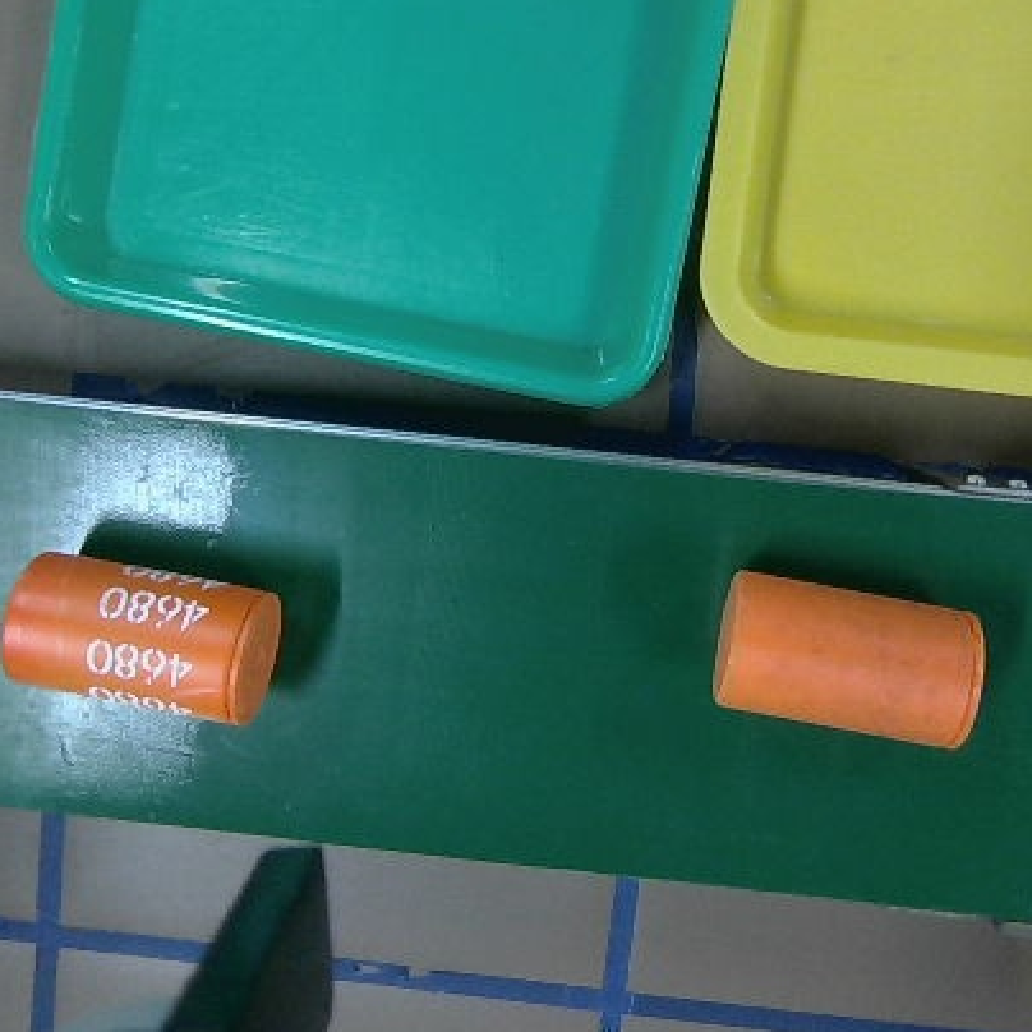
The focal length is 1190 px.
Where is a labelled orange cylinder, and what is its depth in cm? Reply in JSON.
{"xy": [839, 657], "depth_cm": 39.5}
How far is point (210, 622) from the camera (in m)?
0.40
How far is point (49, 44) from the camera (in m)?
0.45
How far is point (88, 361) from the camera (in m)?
0.48
